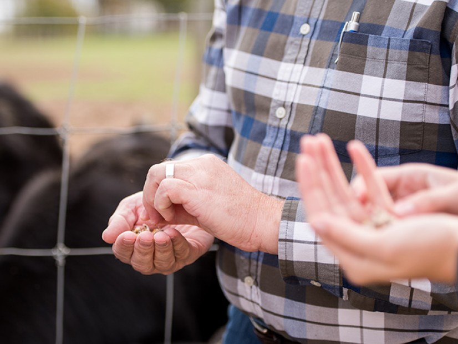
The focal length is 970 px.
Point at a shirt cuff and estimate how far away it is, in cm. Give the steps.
Location: (305, 252)
Opposite edges: (284, 205), (337, 296)
Size in pixels = √((337 − 284)² + (296 − 205)²) = 105 px
Real size ≈ 10.0 cm
Depth = focal length × real size ÷ size in pixels = 970 × 10.0 ÷ 105 = 92.4 cm
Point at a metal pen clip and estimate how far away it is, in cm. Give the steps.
Location: (349, 29)
Opposite edges: (334, 62), (358, 12)
Size in pixels = √((358 − 334)² + (62 − 12)²) = 55 px
Real size ≈ 5.5 cm
Depth = focal length × real size ÷ size in pixels = 970 × 5.5 ÷ 55 = 97.0 cm
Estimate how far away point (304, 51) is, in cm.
99.3
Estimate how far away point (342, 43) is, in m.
0.95
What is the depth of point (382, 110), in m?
0.93
